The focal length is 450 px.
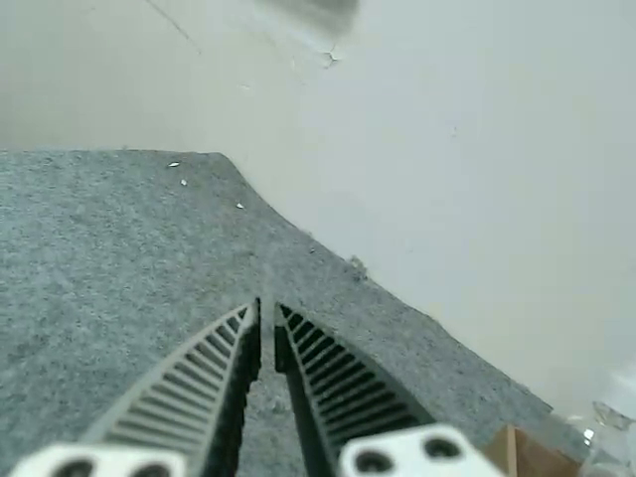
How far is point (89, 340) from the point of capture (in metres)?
0.242

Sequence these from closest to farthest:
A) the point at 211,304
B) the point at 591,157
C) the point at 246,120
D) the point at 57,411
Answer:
the point at 57,411 → the point at 211,304 → the point at 591,157 → the point at 246,120

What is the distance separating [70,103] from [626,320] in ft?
2.820

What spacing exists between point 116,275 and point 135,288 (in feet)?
0.051

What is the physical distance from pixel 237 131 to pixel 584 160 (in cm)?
40.4

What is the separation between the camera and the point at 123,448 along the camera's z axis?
0.240ft

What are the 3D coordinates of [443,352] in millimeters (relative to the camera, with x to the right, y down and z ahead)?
(115, 98, 406)

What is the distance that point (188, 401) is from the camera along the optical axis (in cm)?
8.7

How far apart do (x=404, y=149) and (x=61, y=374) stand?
377 millimetres

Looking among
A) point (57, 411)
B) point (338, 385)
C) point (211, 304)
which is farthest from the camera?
point (211, 304)

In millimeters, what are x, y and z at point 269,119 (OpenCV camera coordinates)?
(-59, -156, 566)

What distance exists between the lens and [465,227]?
46.4 centimetres

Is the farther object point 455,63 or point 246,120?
point 246,120

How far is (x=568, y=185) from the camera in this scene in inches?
15.88

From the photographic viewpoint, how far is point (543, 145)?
0.408m

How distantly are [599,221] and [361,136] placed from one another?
24.7cm

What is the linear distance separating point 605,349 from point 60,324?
0.446 meters

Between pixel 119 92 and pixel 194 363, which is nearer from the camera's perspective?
pixel 194 363

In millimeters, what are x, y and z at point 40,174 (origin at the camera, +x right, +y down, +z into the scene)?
(-208, -52, 339)

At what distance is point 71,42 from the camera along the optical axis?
0.726m

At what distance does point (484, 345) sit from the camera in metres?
0.481

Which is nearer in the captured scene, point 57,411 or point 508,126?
point 57,411

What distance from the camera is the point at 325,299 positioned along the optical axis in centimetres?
35.6
